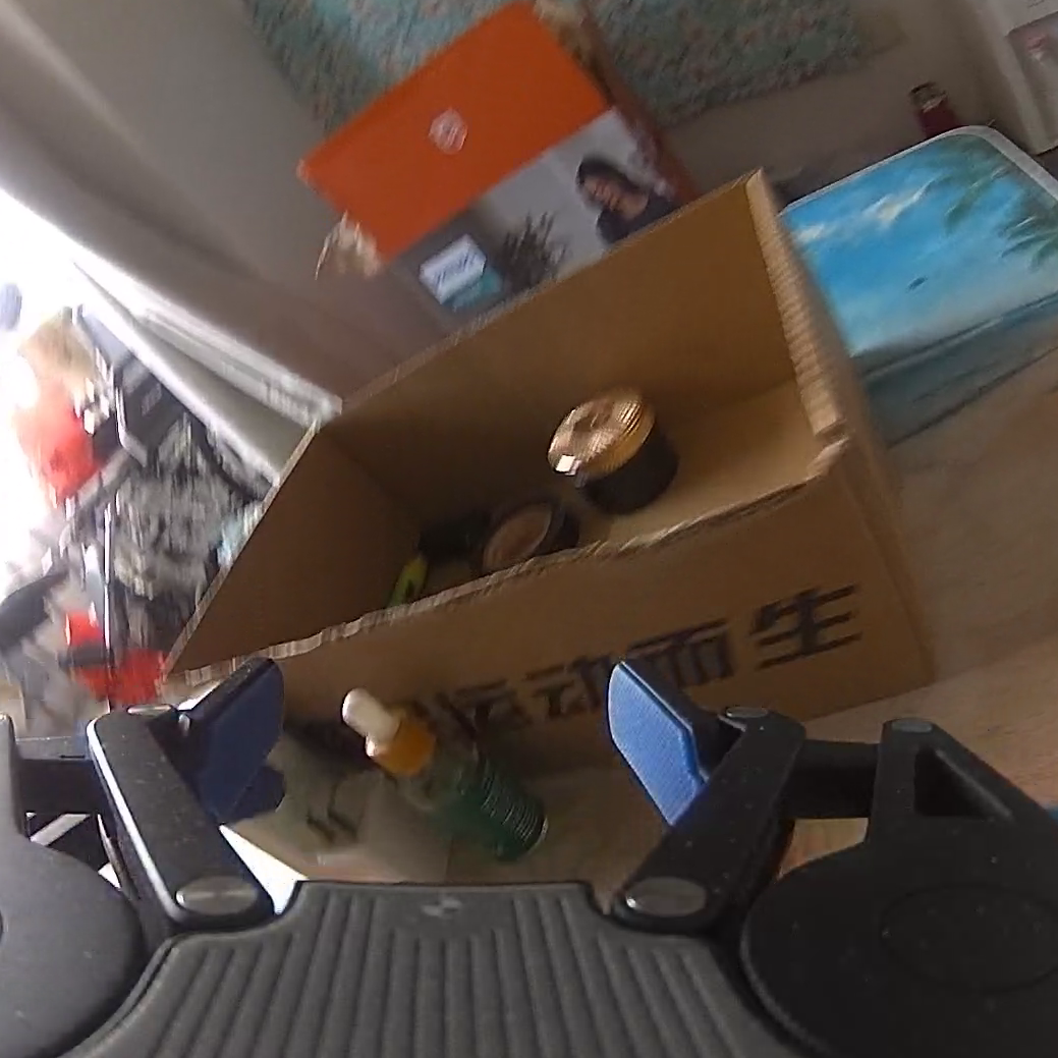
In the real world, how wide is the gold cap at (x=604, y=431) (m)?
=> 0.061m
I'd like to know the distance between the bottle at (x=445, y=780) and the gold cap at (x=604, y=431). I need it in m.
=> 0.204m
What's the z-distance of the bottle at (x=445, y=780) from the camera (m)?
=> 0.261m
